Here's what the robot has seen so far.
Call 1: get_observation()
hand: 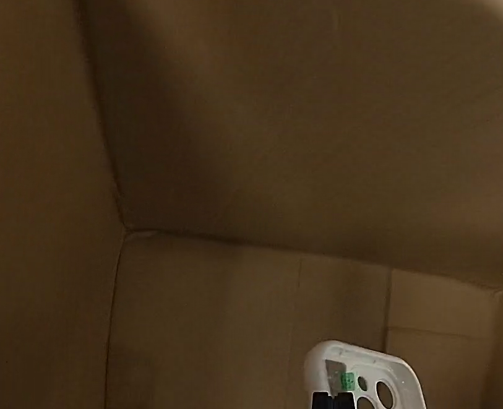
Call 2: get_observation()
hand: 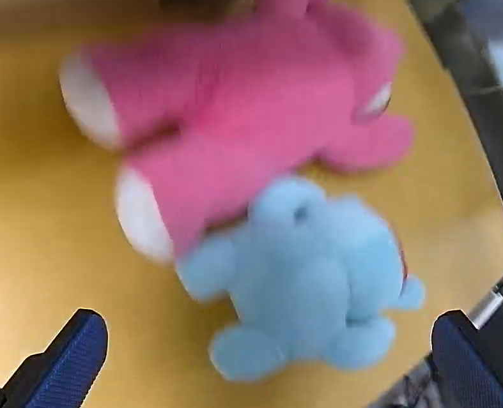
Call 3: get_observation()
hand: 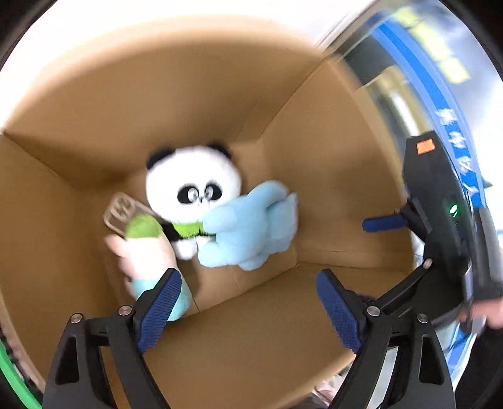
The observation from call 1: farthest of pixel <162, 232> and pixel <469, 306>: pixel <469, 306>
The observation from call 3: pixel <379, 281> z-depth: 174 millimeters
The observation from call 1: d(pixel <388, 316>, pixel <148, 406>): 270 millimeters
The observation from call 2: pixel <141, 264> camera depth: 331 millimeters
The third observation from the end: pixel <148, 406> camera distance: 313 millimeters
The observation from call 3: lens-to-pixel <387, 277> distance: 174 millimeters
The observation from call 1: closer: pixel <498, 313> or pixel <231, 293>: pixel <231, 293>
